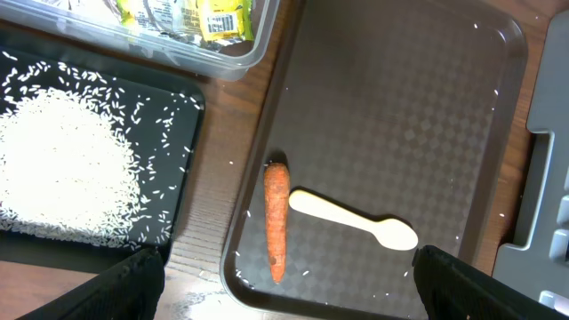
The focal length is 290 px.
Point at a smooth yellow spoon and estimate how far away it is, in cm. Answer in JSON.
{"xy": [396, 236], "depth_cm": 34.0}
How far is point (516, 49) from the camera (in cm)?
36.5
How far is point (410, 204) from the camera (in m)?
0.348
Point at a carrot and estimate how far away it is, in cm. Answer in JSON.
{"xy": [277, 179], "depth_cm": 29.0}
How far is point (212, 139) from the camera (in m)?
0.305
